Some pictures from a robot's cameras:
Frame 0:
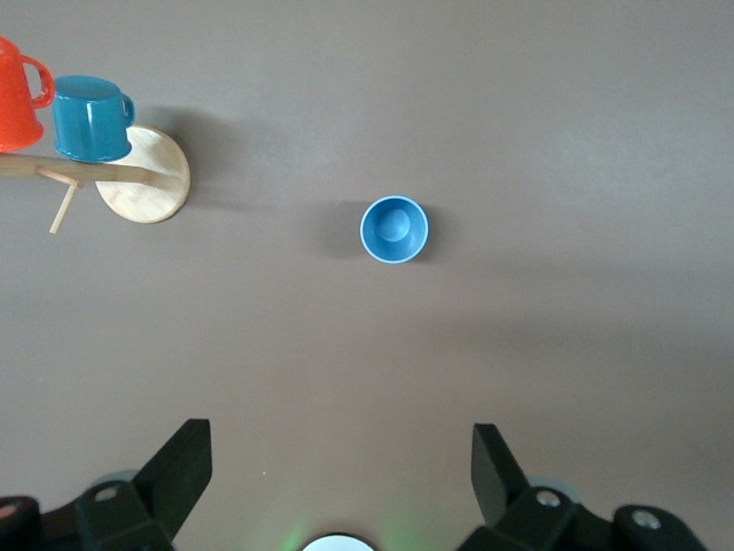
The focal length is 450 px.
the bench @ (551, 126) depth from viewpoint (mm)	585
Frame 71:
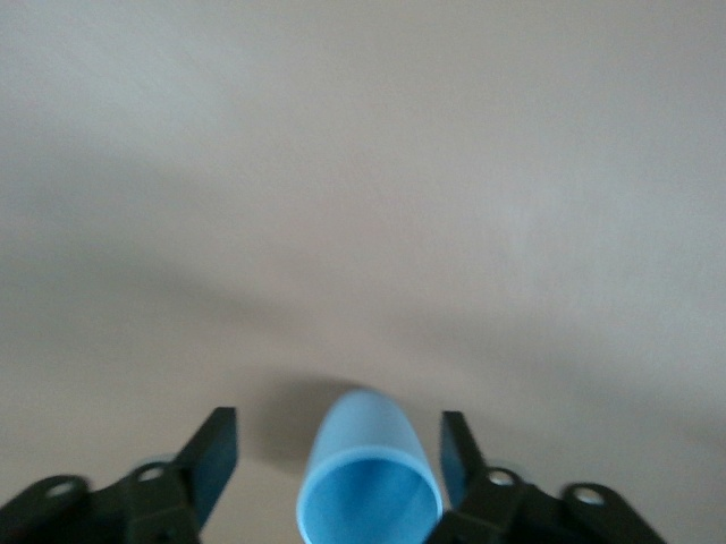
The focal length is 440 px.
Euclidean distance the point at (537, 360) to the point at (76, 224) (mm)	330
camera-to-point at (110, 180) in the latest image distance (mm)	285
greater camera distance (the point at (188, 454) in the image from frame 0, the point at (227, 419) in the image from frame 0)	point at (227, 419) in the image from frame 0
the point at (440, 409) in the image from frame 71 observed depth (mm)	319
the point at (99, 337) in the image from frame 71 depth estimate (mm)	301
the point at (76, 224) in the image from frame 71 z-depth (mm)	289
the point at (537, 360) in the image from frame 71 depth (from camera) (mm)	316
